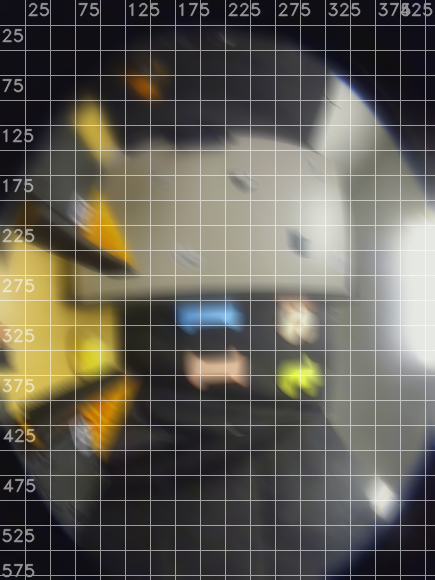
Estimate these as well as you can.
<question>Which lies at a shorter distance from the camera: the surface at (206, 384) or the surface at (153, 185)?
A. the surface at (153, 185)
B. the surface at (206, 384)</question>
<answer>A</answer>
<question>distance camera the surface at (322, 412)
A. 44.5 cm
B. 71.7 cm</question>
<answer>B</answer>
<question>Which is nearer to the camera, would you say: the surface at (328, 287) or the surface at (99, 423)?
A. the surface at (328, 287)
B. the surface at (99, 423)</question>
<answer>B</answer>
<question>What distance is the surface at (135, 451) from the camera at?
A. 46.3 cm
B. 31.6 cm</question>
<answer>A</answer>
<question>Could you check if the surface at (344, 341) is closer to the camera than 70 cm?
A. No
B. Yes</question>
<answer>A</answer>
